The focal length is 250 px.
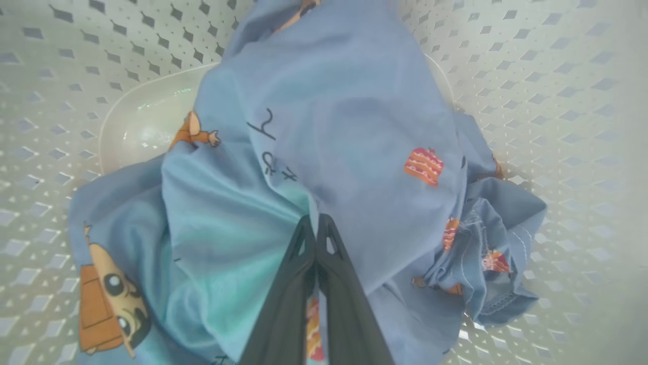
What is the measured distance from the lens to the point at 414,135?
0.107 meters

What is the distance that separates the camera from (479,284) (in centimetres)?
13.3

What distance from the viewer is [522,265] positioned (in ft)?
0.436

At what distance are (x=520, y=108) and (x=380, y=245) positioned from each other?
0.126 m

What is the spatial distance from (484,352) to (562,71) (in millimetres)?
153

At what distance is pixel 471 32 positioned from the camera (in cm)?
14.3

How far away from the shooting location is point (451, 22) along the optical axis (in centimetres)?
14.2

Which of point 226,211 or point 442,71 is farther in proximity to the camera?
point 442,71

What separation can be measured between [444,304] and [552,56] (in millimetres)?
148

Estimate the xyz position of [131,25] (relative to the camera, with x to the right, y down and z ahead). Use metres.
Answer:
(-0.077, -0.060, 0.096)

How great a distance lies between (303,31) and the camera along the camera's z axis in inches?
3.61

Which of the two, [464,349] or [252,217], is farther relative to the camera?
[464,349]

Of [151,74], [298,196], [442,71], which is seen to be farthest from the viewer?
[442,71]

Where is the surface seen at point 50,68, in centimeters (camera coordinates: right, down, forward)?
(-10.7, -4.2, 9.0)

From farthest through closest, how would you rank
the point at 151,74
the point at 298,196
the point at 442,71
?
1. the point at 442,71
2. the point at 151,74
3. the point at 298,196

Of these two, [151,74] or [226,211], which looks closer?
[226,211]

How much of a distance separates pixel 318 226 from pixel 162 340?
83 mm

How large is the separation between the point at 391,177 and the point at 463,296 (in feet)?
0.341

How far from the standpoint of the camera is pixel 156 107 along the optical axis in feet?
0.471

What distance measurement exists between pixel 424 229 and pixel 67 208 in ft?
0.547

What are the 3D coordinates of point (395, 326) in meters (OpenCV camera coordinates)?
(0.032, 0.067, 0.107)

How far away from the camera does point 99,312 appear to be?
101 mm

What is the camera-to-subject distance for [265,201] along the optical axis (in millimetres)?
93
